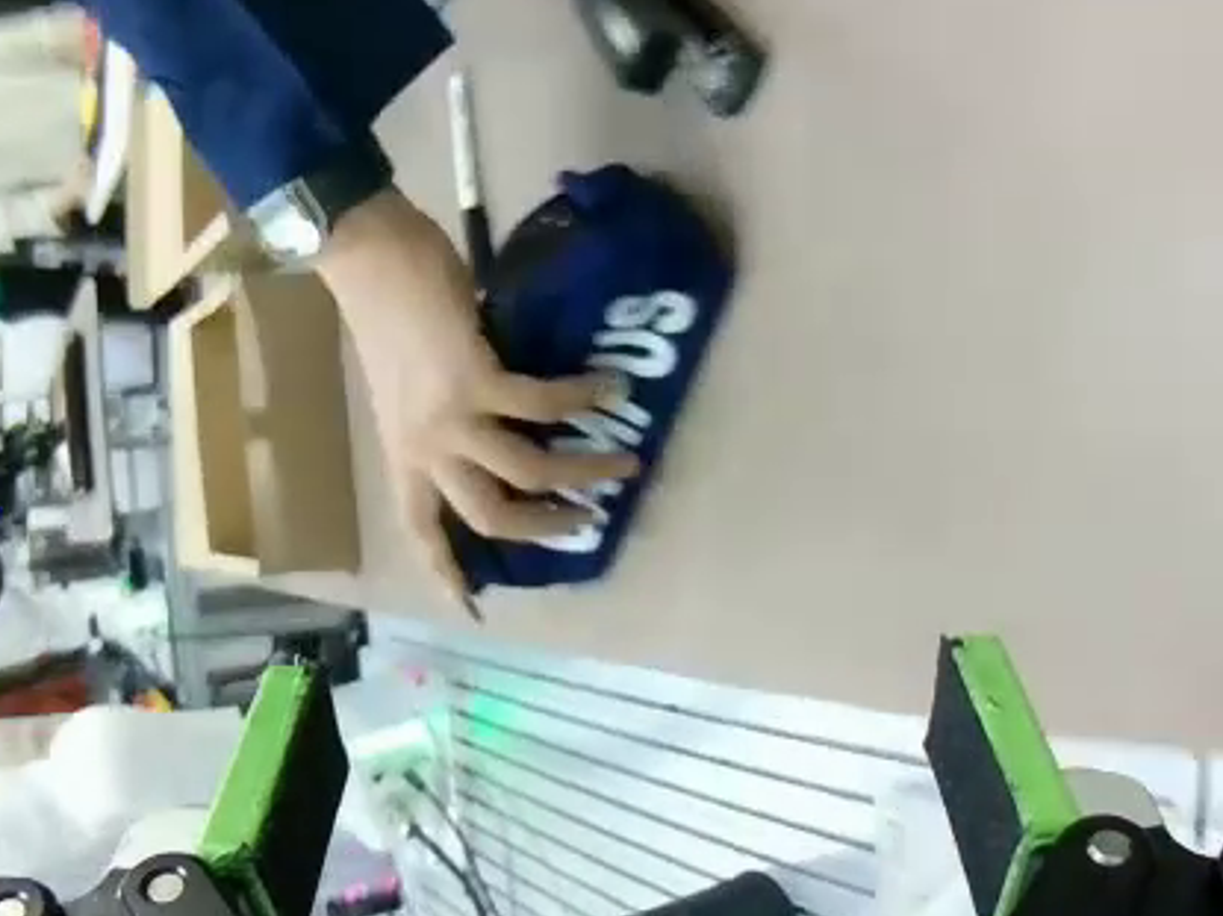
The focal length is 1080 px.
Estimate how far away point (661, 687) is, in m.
0.746
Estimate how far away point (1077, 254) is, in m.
0.303
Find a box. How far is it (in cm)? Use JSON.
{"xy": [257, 375], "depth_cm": 81.7}
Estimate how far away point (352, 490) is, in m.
0.846
